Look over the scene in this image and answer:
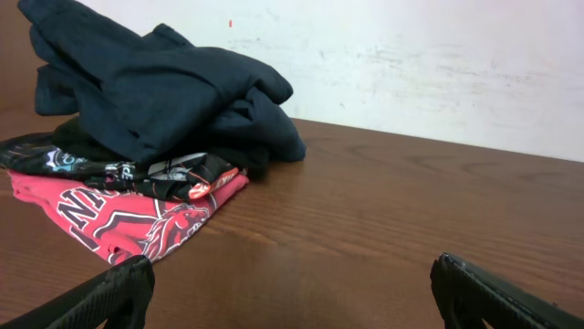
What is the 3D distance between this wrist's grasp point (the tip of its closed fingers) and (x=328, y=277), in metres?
0.219

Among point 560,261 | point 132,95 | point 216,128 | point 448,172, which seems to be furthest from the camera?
point 448,172

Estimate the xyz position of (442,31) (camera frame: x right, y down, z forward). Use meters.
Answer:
(0.257, -0.231, 0.509)

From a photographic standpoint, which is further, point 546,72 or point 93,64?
point 546,72

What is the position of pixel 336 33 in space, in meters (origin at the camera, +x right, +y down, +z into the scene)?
(0.077, -0.236, 0.531)

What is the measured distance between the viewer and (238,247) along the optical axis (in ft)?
1.040

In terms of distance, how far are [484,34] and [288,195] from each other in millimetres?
439

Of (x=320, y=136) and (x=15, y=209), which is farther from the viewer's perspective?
(x=320, y=136)

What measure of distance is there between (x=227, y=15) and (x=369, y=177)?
0.386m

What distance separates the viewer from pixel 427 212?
401mm

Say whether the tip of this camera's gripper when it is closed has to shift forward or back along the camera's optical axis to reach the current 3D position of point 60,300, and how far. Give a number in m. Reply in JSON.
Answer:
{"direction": "back", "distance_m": 0.031}

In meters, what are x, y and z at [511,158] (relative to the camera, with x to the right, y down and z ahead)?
(0.424, -0.012, 0.571)

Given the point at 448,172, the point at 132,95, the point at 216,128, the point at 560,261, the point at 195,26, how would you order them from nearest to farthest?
1. the point at 132,95
2. the point at 216,128
3. the point at 560,261
4. the point at 448,172
5. the point at 195,26

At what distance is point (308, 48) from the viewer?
0.550 meters

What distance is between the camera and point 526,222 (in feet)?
1.329

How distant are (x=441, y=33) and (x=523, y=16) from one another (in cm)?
12.7

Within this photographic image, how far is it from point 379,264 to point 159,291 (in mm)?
219

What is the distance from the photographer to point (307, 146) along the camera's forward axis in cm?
52.3

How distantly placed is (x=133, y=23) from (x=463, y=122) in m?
0.672

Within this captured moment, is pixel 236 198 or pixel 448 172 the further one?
pixel 448 172

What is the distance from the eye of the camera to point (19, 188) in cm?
32.7

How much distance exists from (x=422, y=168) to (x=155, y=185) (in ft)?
1.342

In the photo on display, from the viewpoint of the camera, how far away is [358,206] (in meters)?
0.396

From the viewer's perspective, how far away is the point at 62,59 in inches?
11.97

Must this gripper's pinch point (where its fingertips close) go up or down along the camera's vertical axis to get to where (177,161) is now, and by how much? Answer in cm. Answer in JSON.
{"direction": "up", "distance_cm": 3.8}

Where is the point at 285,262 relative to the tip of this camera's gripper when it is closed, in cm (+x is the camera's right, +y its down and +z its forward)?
(-0.8, 6.7, 21.1)

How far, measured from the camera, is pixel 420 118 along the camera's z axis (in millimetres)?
587
